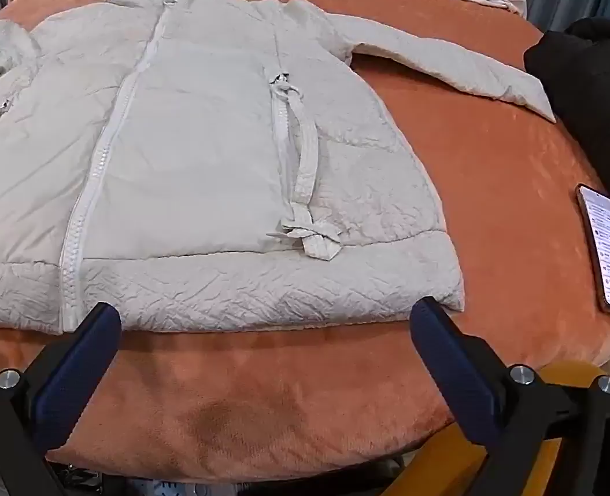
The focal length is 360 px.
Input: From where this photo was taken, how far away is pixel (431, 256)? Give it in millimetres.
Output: 227 millimetres
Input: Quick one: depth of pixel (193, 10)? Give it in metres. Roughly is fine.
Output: 0.48 metres
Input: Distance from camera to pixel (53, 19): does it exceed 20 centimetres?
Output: yes
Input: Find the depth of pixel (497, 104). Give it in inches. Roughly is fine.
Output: 18 inches
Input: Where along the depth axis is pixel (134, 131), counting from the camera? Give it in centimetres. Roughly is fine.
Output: 26 centimetres
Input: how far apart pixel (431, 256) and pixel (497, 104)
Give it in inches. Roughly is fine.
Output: 15 inches
